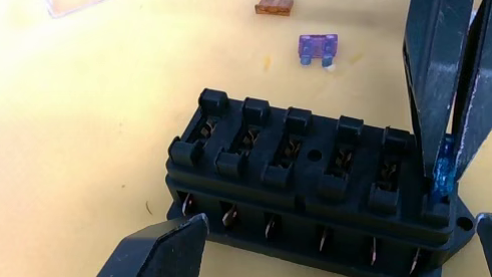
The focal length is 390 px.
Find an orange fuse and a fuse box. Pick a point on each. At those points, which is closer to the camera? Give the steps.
Orange fuse: pixel (273, 3), depth ≈ 22.7 cm
Fuse box: pixel (312, 191), depth ≈ 12.3 cm
Comparison: 12.3 < 22.7
Closer: fuse box
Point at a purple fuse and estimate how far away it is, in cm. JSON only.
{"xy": [320, 49], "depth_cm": 19.7}
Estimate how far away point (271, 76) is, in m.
0.20
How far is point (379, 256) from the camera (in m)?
0.13
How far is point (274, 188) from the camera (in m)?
0.12
